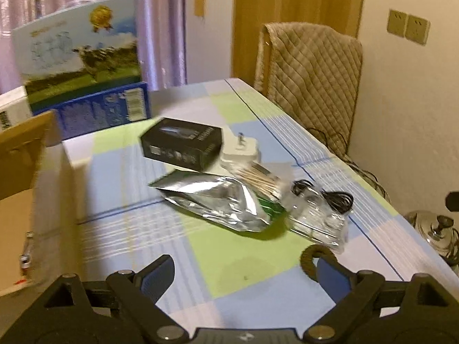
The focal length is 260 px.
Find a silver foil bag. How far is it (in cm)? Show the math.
Pixel: (223, 200)
Edges: (204, 218), (220, 175)
Apparent span = sqrt((220 - 204)^2 + (218 - 175)^2) = 46 px
Actual span ≈ 6.0 cm
Depth = focal length * actual span / apparent span = 260 * 6.0 / 46 = 33.9 cm
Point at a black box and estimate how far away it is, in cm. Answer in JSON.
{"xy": [173, 141], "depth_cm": 39.8}
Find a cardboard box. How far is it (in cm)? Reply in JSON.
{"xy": [125, 104], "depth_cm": 49.1}
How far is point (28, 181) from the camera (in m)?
0.347
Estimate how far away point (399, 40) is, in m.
0.628
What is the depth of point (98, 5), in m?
0.326
